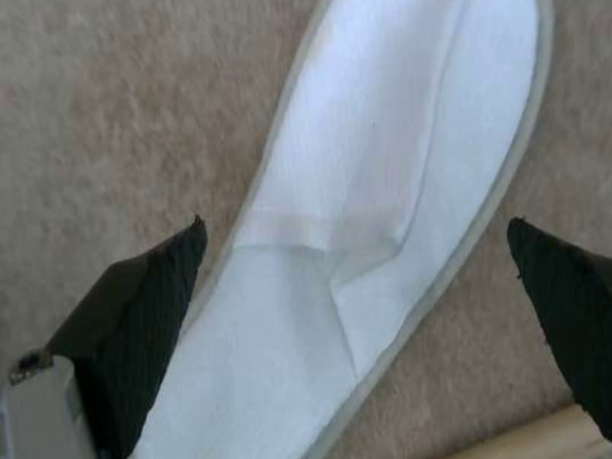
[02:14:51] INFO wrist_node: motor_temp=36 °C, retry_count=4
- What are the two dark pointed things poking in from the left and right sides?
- The gripper's fingers
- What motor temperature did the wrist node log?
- The wrist node logged a motor temperature of 36 °C.
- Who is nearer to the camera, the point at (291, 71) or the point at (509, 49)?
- the point at (509, 49)
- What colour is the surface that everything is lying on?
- Mottled brown
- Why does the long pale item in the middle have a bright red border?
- Its border isn't red; it is a greyish beige.
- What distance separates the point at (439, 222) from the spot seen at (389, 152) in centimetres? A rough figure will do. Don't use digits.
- three centimetres
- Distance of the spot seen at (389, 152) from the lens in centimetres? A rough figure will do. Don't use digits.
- fifteen centimetres
